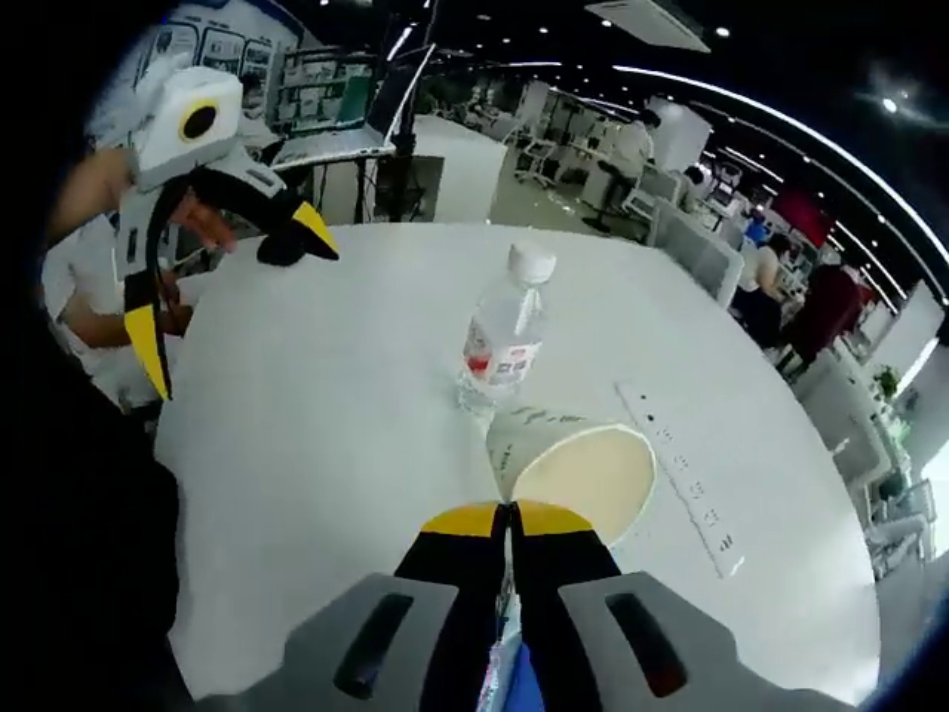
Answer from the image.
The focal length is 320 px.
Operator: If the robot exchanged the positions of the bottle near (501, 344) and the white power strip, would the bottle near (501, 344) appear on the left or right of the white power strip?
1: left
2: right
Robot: 2: right
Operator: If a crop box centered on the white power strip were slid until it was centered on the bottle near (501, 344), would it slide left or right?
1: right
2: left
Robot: 2: left
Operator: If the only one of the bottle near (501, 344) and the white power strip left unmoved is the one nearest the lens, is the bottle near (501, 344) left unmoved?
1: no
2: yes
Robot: 2: yes
